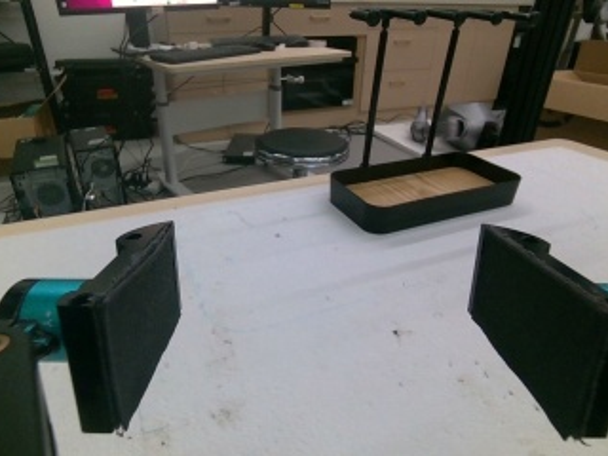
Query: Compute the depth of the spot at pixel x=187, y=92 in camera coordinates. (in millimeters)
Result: Looks like 2354 millimeters.
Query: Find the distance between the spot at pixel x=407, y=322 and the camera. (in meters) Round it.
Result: Depth: 0.30 meters.
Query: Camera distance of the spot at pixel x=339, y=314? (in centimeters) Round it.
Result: Approximately 30 centimeters.
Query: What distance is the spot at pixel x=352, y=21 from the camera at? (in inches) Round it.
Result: It's roughly 105 inches from the lens.
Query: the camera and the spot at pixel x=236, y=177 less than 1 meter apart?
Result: No
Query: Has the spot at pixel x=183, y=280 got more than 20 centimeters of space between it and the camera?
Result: Yes
